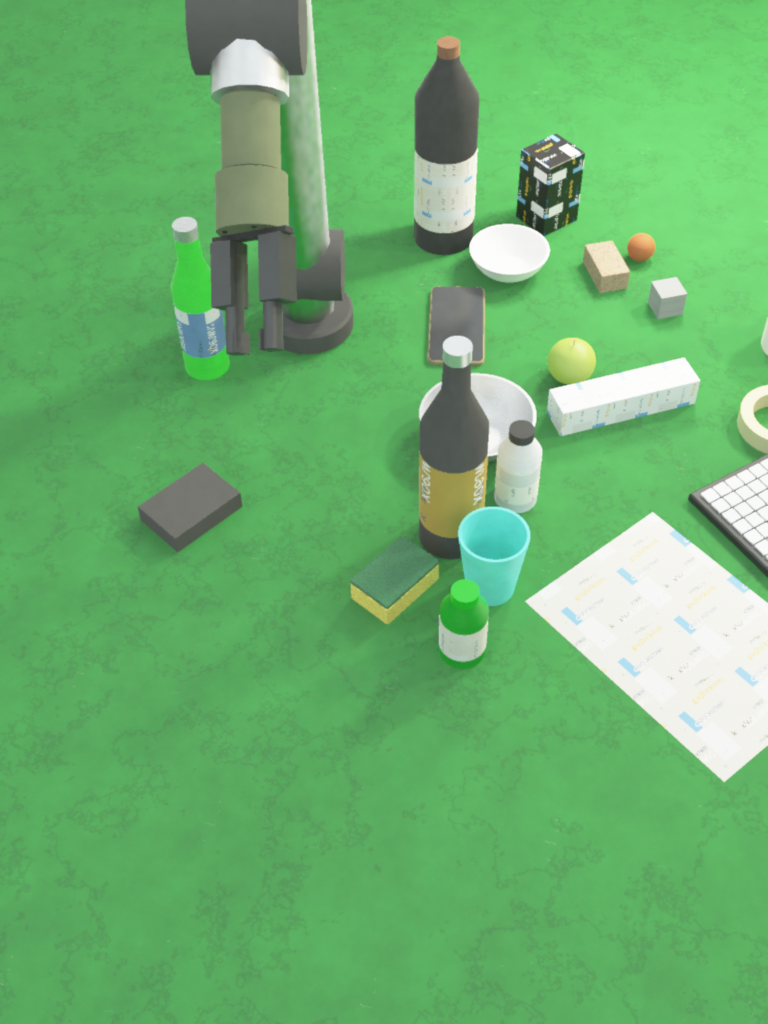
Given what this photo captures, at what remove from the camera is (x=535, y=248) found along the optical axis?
1835mm

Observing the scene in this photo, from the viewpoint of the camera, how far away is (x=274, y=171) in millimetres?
1151

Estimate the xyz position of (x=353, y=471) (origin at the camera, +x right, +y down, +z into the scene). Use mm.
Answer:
(-38, -51, 1584)

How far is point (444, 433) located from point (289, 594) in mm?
275

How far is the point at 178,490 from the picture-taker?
1.53 meters

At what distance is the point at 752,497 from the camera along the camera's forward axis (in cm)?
152.7

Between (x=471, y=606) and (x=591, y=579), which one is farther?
(x=591, y=579)

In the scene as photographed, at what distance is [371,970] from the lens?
1.18 meters

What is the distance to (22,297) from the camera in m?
1.81

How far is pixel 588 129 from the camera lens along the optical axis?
6.784 ft

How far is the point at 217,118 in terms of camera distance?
210.6cm

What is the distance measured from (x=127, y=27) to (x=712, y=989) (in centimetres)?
190.7

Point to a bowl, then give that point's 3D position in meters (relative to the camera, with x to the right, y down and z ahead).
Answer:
(509, 252), at (0.184, -0.379, 1.852)

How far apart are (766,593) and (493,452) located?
14.69 inches

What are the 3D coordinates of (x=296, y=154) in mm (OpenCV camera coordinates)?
(-102, -417, 1476)

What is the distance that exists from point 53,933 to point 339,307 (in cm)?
90.0

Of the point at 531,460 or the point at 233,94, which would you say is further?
the point at 531,460
